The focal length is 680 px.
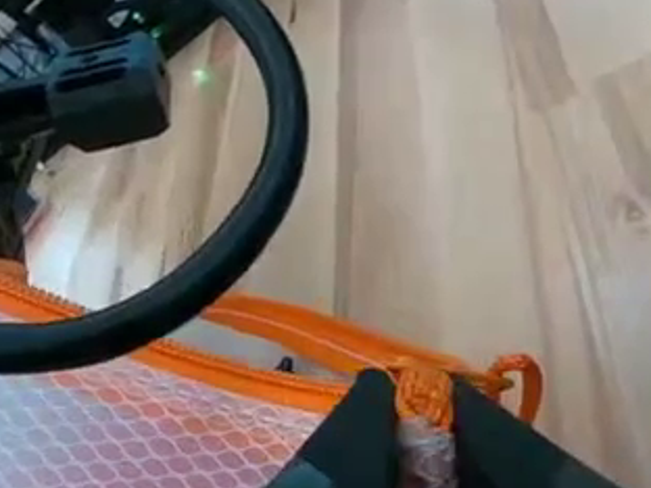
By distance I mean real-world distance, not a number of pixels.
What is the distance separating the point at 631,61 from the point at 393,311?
113mm

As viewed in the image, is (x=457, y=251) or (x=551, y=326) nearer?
(x=551, y=326)

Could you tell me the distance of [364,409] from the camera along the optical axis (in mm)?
86

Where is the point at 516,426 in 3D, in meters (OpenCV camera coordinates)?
(0.023, 0.022, 0.081)

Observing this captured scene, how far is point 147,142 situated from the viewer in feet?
1.60

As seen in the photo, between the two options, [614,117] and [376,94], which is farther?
[376,94]

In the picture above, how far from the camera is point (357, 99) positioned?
326 mm

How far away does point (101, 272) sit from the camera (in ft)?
1.36

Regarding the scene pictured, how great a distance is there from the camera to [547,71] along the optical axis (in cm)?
24.4

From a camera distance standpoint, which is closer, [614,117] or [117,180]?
[614,117]

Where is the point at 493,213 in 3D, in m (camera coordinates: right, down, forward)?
(0.055, -0.010, 0.222)

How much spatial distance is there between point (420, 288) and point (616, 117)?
0.08 metres

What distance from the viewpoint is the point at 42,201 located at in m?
0.57

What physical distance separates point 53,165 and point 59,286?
0.21 meters

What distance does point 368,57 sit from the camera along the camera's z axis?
34.4cm

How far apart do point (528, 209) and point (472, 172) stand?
3.4cm

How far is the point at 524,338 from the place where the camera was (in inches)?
7.28

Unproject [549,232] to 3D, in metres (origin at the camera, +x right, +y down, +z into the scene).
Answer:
(0.068, -0.003, 0.201)

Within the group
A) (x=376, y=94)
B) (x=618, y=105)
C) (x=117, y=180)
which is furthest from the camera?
(x=117, y=180)

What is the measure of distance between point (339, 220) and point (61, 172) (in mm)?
388

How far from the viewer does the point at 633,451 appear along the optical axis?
0.15 meters

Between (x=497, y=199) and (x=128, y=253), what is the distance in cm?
25.1

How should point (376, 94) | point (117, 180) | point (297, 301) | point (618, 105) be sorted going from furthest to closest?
1. point (117, 180)
2. point (376, 94)
3. point (297, 301)
4. point (618, 105)
